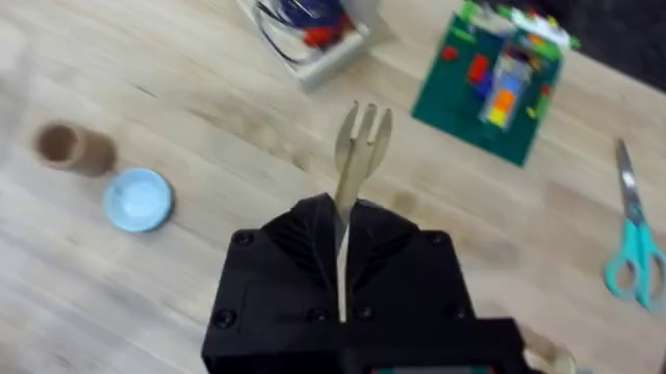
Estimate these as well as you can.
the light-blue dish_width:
9 cm
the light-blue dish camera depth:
48 cm
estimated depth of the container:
46 cm
